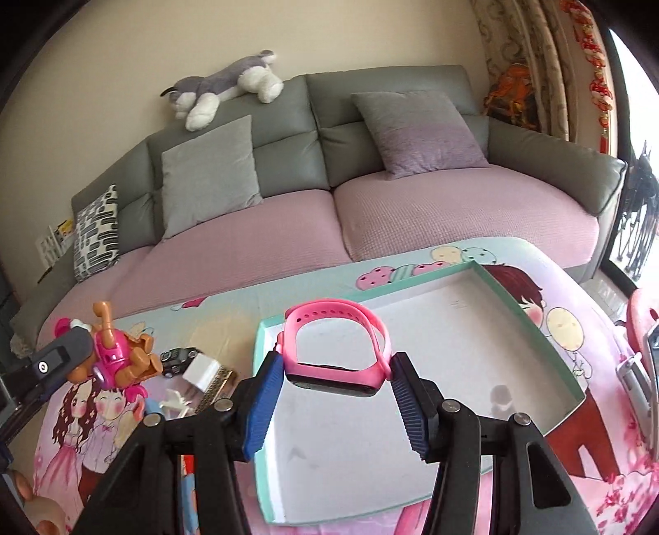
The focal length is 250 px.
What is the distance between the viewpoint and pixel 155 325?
385mm

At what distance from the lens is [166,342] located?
345 millimetres

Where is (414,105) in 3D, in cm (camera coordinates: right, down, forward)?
(28.8, -66.4, 69.6)

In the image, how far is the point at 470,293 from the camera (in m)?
0.298

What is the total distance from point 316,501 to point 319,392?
0.113 metres

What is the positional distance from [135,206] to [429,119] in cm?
129.1

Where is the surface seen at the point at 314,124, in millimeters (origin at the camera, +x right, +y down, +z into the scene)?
(-83, -680, 876)

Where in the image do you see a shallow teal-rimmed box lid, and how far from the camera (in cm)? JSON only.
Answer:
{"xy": [531, 325], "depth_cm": 20.9}

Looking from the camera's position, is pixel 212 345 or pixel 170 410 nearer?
pixel 170 410

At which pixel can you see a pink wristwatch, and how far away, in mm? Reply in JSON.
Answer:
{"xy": [338, 350], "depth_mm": 280}

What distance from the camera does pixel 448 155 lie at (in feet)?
2.310

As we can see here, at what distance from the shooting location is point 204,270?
519 millimetres

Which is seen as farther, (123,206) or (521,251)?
(123,206)

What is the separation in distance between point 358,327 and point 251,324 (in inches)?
6.01

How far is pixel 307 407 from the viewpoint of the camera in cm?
23.3

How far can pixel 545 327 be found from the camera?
220 millimetres

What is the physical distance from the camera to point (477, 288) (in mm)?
299

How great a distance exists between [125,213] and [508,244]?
4.638 ft

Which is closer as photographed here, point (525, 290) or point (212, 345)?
point (525, 290)
